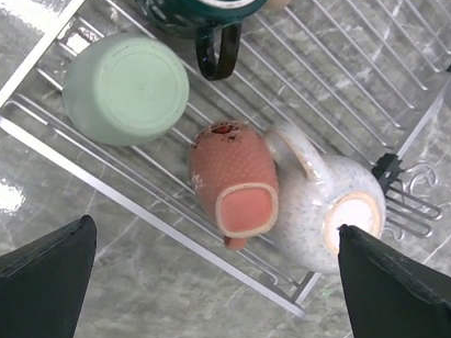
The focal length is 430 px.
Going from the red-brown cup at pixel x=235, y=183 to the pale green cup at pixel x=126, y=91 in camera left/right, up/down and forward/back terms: 5.8 cm to the left, 4.9 cm up and 5.5 cm back.
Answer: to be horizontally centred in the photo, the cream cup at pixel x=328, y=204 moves left.
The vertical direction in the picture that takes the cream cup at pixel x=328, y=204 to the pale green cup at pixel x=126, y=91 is up.
